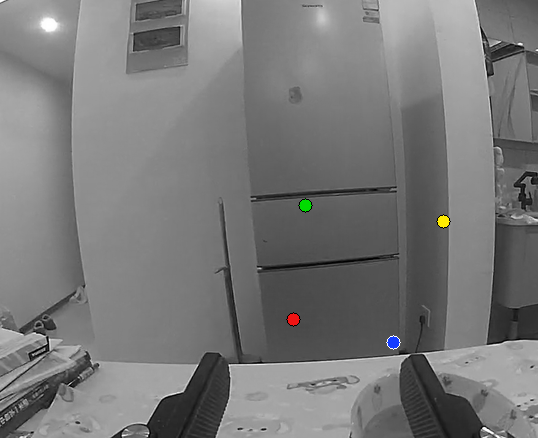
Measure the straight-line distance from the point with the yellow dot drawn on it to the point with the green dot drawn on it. Straight line: 61 cm.
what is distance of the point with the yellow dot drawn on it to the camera Depth: 143 cm.
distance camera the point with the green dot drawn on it The camera is 129 cm from the point with the green dot drawn on it.
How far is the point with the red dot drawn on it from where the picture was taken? 132 cm.
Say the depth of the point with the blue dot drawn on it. 134 cm, roughly.
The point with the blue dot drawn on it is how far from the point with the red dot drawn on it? Somewhere around 41 cm.
